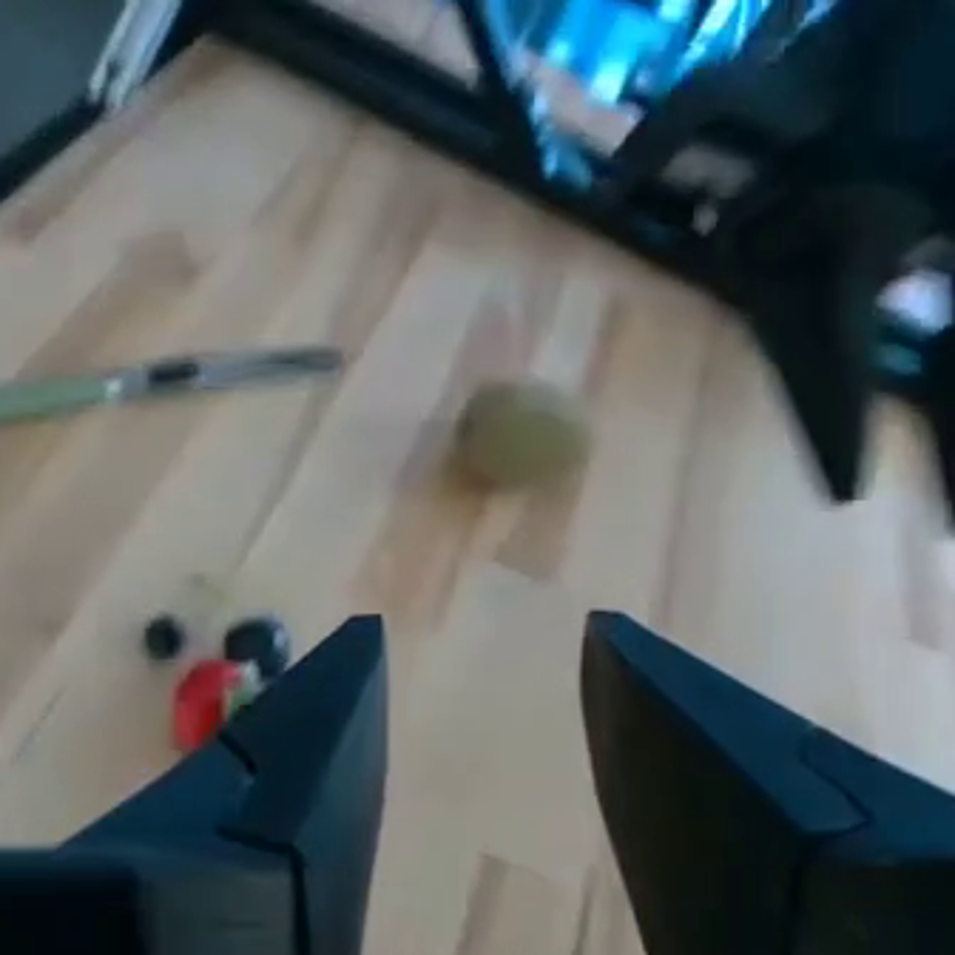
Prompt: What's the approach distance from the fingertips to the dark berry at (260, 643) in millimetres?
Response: The dark berry at (260, 643) is 206 millimeters ahead.

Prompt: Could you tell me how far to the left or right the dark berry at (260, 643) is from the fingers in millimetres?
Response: Best guess: 69 millimeters left.

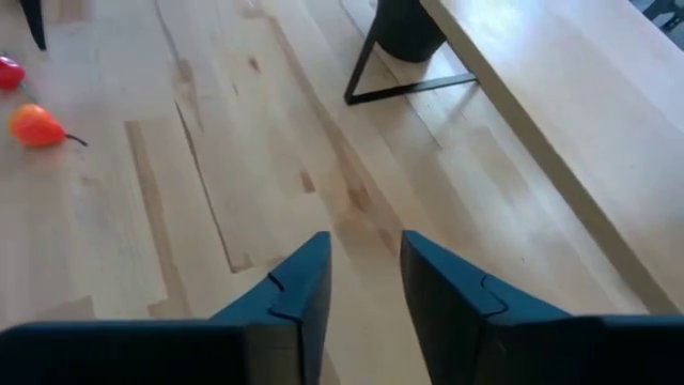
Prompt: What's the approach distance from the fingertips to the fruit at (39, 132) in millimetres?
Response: The fruit at (39, 132) is 153 millimeters ahead.

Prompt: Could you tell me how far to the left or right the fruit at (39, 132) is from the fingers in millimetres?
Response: Best guess: 229 millimeters left.

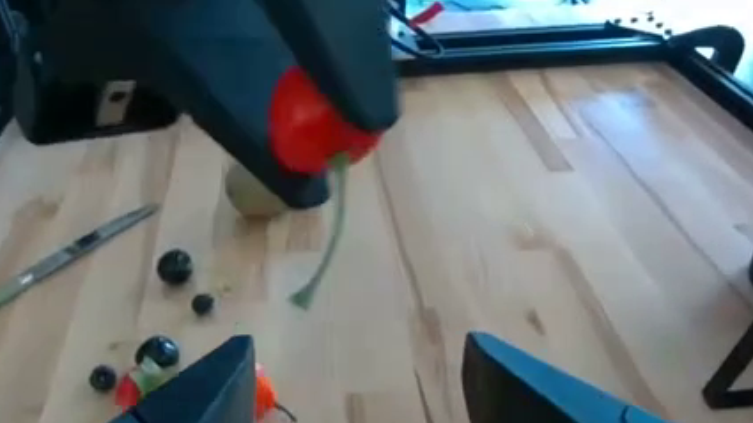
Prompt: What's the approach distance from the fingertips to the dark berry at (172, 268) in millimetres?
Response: The dark berry at (172, 268) is 277 millimeters ahead.

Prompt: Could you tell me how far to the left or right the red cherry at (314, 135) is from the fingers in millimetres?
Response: Best guess: 11 millimeters left.

